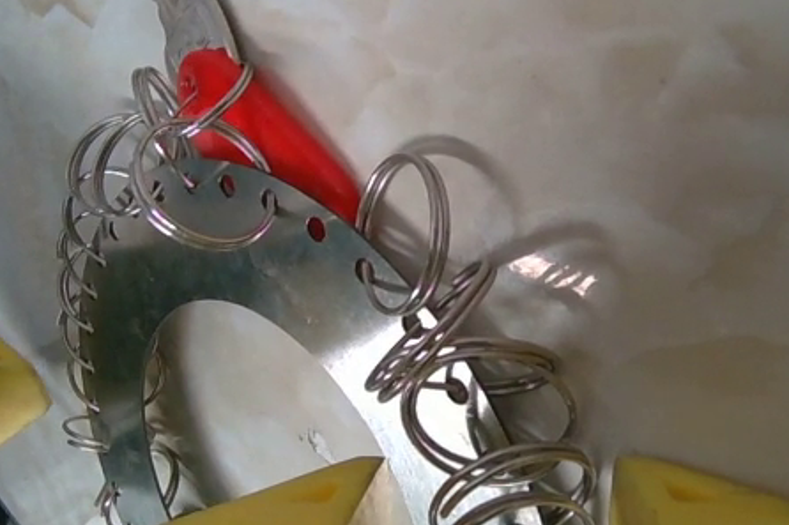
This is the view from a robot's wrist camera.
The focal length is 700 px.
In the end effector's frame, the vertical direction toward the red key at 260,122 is up.
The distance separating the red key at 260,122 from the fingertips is 7.0 centimetres.
